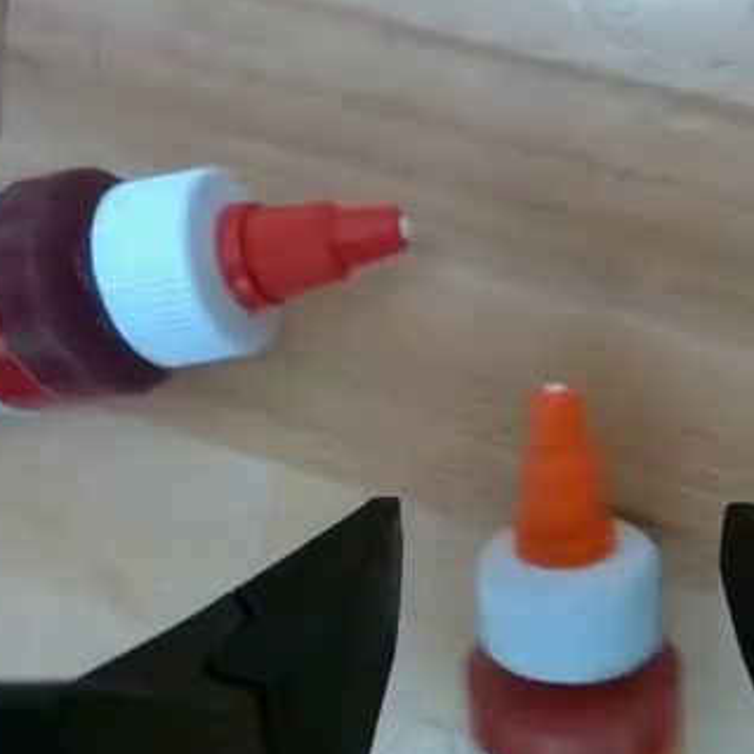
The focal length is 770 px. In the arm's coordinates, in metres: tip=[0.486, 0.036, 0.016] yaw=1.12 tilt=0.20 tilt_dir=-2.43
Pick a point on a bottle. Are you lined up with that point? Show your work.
Bottle: pixel (17, 302)
Spot straight below the gripper: (568, 531)
Gap right in the image: about -0.075 m
Gap up in the image: about 0.033 m
Image right, in the arm's axes = (cos(yaw), sin(yaw)) = (cos(1.12), sin(1.12)) = (0.436, 0.900)
Image up, in the arm's axes = (-sin(yaw), cos(yaw)) = (-0.900, 0.436)
Move = gap right * image right + gap up * image up = -0.075 * (0.436, 0.900) + 0.033 * (-0.900, 0.436) = (-0.062, -0.053) m
New position = tip + move = (0.486, 0.036) + (-0.062, -0.053) = (0.424, -0.017) m
Length of the move = sqrt((-0.062)^2 + (-0.053)^2) = 0.082 m
Lined up (within 0.02 m)? 0.082 >= 0.02, so no
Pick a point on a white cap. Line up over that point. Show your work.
White cap: pixel (187, 326)
Spot straight below the gripper: (568, 531)
Gap right in the image: about -0.053 m
Gap up in the image: about 0.029 m
Image right, in the arm's axes = (cos(yaw), sin(yaw)) = (cos(1.12), sin(1.12)) = (0.436, 0.900)
Image up, in the arm's axes = (-sin(yaw), cos(yaw)) = (-0.900, 0.436)
Move = gap right * image right + gap up * image up = -0.053 * (0.436, 0.900) + 0.029 * (-0.900, 0.436) = (-0.049, -0.035) m
New position = tip + move = (0.486, 0.036) + (-0.049, -0.035) = (0.437, 0.001) m
Length of the move = sqrt((-0.049)^2 + (-0.035)^2) = 0.060 m
Lined up to begin with (within 0.02 m)? 0.060 >= 0.02, so no
